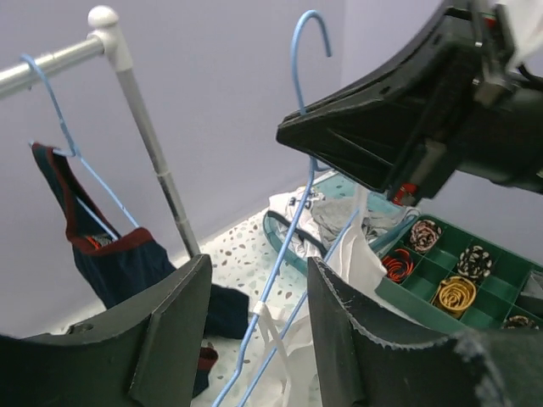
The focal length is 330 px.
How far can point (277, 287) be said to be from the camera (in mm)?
760

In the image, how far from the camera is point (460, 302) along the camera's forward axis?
2.096 feet

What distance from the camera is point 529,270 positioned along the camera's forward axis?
2.203 ft

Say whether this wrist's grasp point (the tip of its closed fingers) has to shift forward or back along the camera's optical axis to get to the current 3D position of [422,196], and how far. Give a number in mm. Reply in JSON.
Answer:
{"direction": "forward", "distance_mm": 45}

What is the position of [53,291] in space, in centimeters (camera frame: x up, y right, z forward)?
(-18.1, -47.4, 69.6)

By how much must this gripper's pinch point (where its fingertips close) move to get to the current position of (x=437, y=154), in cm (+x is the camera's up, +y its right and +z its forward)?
(5.1, 9.1, 2.2)

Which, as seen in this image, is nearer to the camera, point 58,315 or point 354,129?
point 354,129

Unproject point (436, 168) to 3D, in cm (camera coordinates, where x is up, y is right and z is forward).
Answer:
(2.0, 8.5, 17.6)

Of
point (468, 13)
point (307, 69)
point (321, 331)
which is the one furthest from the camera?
point (307, 69)

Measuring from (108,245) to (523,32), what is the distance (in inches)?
15.95

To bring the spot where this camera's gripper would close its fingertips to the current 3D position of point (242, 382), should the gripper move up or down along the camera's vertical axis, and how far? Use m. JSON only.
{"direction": "down", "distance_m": 0.301}

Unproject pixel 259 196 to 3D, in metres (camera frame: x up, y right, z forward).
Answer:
(0.029, -0.052, 0.973)

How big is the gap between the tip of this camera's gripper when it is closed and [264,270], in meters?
0.663

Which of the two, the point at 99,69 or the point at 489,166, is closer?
the point at 489,166

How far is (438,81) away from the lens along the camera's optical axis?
152 millimetres

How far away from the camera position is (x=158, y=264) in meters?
0.345

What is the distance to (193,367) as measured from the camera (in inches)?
4.50

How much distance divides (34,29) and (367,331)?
0.626 metres

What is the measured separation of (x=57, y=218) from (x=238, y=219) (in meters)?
0.443

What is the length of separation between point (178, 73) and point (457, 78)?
0.605 meters

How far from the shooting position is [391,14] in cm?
76.4

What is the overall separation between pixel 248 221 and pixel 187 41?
0.476m

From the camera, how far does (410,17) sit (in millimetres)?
733

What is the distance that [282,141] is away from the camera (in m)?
0.225

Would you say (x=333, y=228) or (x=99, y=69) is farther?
(x=333, y=228)

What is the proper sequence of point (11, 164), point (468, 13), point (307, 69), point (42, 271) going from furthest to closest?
point (307, 69) → point (42, 271) → point (11, 164) → point (468, 13)

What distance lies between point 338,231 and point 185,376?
698mm
